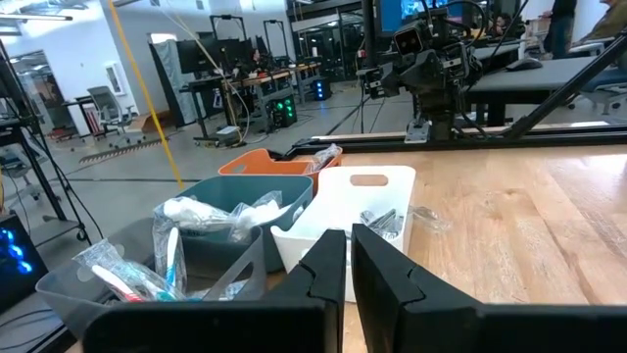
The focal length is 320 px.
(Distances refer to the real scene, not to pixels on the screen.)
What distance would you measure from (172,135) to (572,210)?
584.4 centimetres

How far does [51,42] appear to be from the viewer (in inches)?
200.63

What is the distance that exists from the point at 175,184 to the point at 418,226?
10.747ft

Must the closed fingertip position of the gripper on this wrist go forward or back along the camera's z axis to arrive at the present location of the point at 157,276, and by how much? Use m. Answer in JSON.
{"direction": "forward", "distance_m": 0.233}

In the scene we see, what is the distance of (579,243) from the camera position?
0.362 meters

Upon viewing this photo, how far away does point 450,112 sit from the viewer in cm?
69.3

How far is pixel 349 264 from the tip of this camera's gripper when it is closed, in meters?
0.188

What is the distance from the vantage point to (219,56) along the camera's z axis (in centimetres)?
437.0

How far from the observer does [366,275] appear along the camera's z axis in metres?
0.084

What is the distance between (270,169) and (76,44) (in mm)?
6332

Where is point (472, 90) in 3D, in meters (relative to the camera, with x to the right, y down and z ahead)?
(0.568, -0.323, 1.144)

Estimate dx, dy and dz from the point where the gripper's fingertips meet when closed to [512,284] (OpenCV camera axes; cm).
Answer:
(19.1, 8.8, 21.1)

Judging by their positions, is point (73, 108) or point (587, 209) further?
point (73, 108)

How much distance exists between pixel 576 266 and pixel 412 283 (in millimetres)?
373

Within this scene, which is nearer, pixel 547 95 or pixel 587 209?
pixel 587 209

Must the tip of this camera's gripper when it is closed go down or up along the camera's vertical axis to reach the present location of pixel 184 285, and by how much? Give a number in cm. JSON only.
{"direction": "down", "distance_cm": 9.7}

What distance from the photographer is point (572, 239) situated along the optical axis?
1.211 ft

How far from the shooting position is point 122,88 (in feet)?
17.984

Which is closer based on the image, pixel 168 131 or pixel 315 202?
pixel 315 202

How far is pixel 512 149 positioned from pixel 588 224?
0.296m

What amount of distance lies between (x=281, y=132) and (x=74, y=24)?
391.0 cm

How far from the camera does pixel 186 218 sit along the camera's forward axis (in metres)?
0.392

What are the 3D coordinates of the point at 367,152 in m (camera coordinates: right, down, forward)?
(0.126, -0.067, 0.777)

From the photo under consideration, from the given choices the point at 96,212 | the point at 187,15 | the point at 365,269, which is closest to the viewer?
the point at 365,269

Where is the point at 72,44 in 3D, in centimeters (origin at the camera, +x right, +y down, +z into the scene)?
(-401.3, -222.2, 515.8)

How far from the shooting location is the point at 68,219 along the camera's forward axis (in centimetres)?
273.6

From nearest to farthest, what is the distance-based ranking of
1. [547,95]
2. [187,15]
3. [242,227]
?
1. [242,227]
2. [547,95]
3. [187,15]
